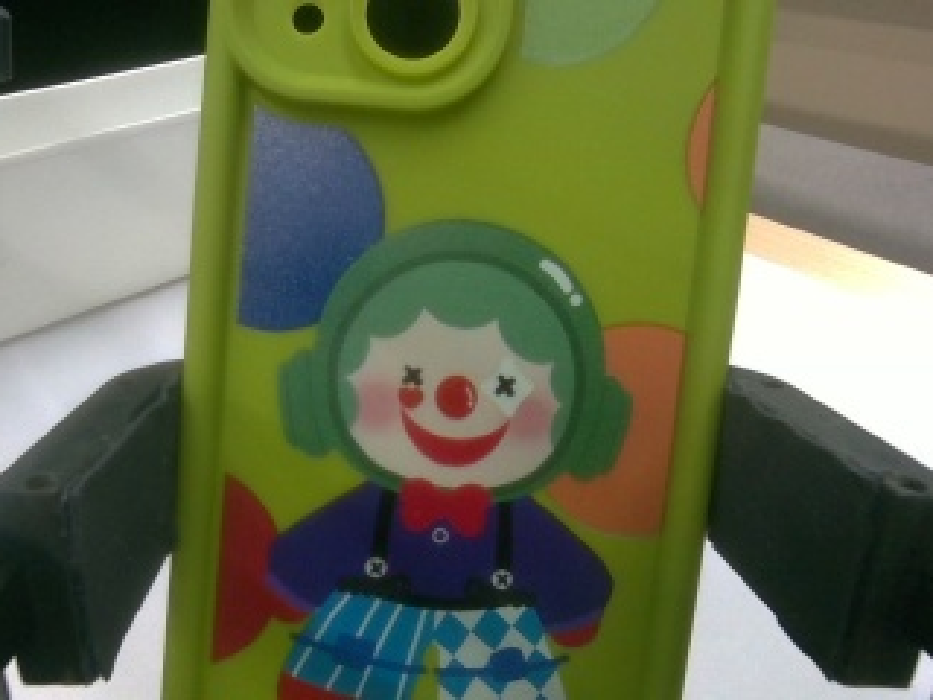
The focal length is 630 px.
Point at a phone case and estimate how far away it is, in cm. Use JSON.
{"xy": [473, 167], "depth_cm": 7.6}
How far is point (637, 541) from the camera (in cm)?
8.0
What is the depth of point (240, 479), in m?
0.082
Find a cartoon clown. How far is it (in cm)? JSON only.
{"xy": [447, 383], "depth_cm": 7.8}
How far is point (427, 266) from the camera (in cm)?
7.7
